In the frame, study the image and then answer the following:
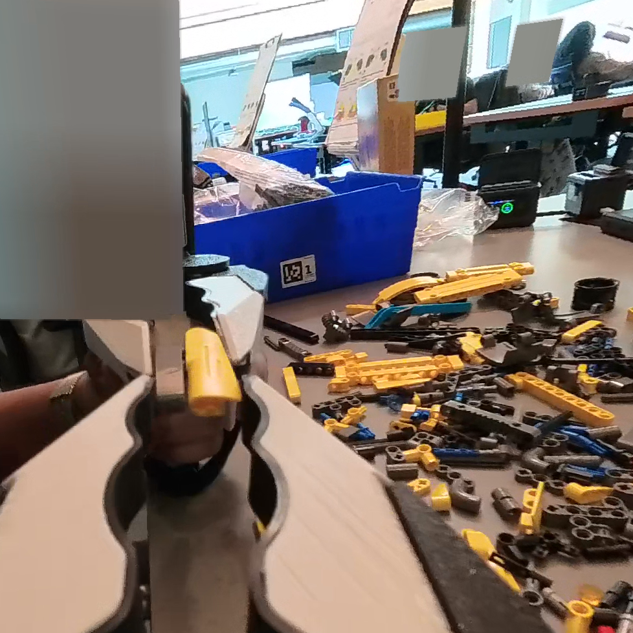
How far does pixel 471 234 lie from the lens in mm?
793

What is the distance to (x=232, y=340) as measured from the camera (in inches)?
6.57

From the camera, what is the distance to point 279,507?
87 mm

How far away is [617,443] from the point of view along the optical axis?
0.300 metres

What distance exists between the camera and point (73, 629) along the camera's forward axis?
56 millimetres

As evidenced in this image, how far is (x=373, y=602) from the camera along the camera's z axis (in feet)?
0.228

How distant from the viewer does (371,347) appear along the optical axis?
0.471m

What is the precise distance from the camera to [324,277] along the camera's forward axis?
640 mm

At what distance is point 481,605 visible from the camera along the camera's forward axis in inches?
2.85
